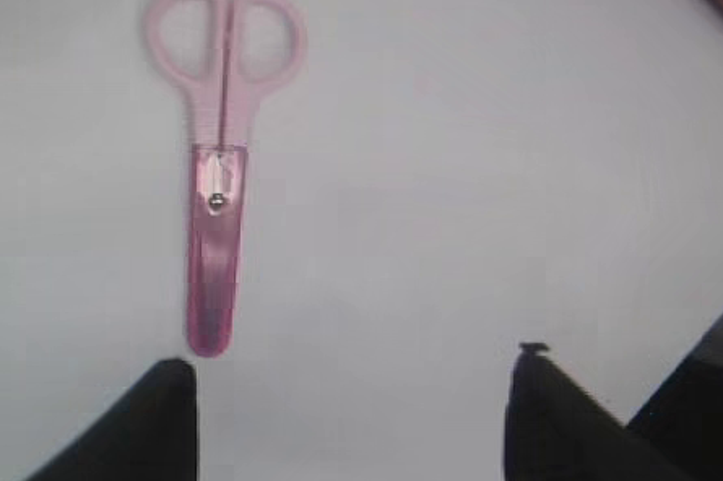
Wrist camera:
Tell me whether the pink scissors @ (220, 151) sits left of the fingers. yes
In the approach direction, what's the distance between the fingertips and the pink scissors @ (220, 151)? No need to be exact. 15 cm
